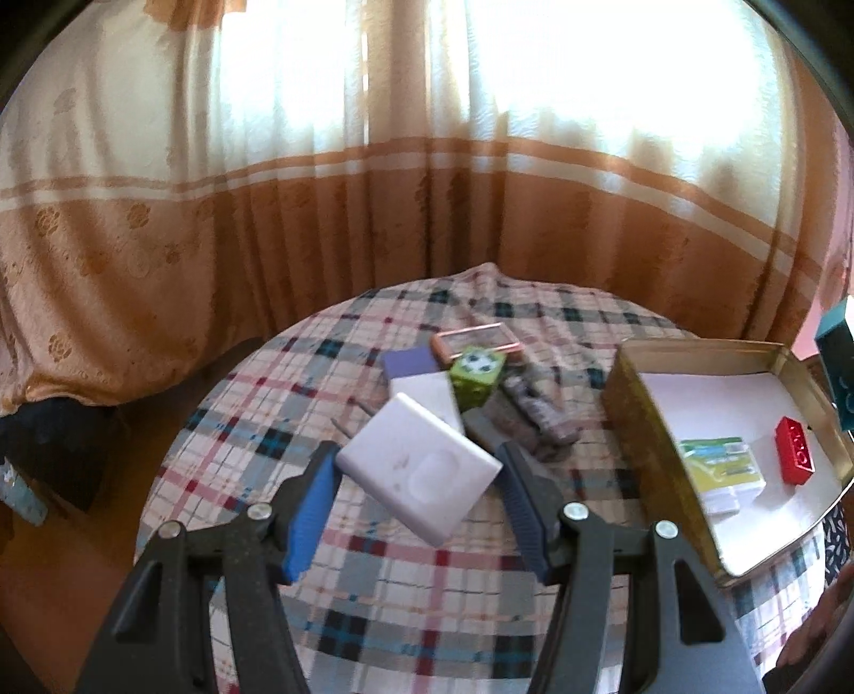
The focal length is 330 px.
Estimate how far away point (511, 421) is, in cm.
18.8
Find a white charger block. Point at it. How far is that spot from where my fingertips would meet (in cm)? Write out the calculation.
Where the fingertips would meet: pixel (417, 450), depth: about 13.1 cm
White charger block: pixel (407, 458), depth: about 10.2 cm
Ahead = object depth - fingertip depth = 10.2 - 13.1 = -2.9 cm
Right of the fingertips: about -0.3 cm
Down from the fingertips: about -0.5 cm
Total distance = sqrt(ahead^2 + right^2 + down^2) = sqrt((-2.9)^2 + (-0.3)^2 + (-0.5)^2) = 3.0 cm
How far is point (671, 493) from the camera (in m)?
0.129
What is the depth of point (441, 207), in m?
0.599
